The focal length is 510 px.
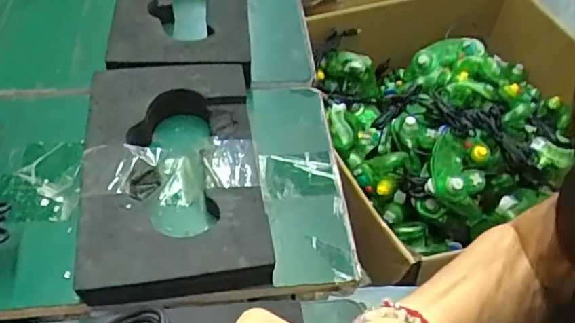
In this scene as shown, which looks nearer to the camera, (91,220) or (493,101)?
(91,220)

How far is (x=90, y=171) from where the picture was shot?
0.362 metres

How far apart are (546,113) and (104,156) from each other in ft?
2.886

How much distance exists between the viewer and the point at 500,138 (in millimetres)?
734

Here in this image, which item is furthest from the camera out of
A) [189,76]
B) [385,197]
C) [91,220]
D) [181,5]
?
[385,197]

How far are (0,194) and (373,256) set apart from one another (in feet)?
1.878

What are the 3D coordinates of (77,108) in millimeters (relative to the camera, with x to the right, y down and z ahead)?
(-179, -46, 432)

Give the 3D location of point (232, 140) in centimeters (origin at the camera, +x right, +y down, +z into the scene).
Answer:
(-4.3, -1.7, 39.5)

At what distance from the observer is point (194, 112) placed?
0.428 meters

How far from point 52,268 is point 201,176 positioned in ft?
0.398

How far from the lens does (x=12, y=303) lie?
339 millimetres

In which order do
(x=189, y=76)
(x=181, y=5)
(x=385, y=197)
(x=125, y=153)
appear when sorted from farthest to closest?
(x=385, y=197) > (x=181, y=5) > (x=189, y=76) > (x=125, y=153)

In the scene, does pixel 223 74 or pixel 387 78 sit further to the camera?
pixel 387 78

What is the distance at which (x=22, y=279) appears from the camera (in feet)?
1.148

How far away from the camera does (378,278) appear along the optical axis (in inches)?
32.31

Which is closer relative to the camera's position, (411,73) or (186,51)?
(186,51)

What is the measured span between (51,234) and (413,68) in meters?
0.721

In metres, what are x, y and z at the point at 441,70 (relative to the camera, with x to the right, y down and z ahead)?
(0.263, -0.155, 0.865)

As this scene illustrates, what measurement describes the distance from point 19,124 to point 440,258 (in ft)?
1.748

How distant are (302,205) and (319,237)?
0.096 ft

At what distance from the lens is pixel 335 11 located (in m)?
0.971

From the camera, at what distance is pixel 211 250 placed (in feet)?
1.074

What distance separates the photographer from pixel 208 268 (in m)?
0.320
